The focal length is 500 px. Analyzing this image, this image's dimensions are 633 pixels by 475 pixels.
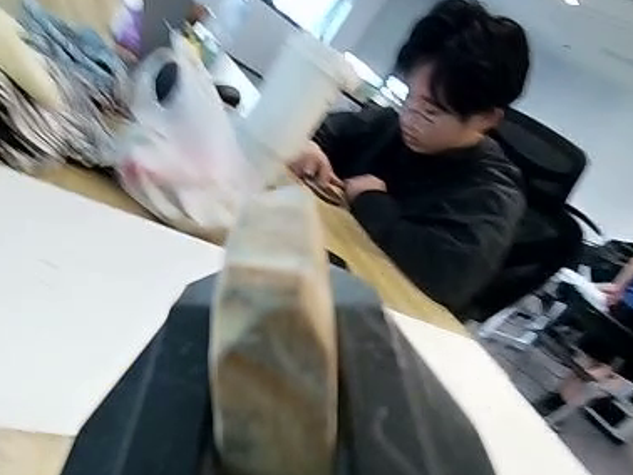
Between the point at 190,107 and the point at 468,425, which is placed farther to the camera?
the point at 190,107

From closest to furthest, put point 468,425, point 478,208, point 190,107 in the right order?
point 468,425, point 190,107, point 478,208

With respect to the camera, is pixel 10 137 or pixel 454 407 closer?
pixel 454 407

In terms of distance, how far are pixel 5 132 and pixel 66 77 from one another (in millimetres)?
135

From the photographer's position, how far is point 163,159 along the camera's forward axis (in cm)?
45.3

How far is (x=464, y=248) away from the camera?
88.6 cm

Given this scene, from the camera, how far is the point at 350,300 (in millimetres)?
74

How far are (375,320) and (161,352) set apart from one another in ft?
0.097

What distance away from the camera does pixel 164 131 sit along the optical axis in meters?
0.460

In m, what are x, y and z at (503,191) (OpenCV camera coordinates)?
(0.330, -0.083, 0.945)

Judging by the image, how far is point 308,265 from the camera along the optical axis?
63mm

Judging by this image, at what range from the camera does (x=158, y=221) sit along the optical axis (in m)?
0.412

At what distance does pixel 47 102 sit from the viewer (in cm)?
39.4

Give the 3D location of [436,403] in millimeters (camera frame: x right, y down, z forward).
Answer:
(14, 20, 62)

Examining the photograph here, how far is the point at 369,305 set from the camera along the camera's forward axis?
7.4cm

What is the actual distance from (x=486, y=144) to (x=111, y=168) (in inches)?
29.87

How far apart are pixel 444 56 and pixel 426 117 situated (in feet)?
0.352
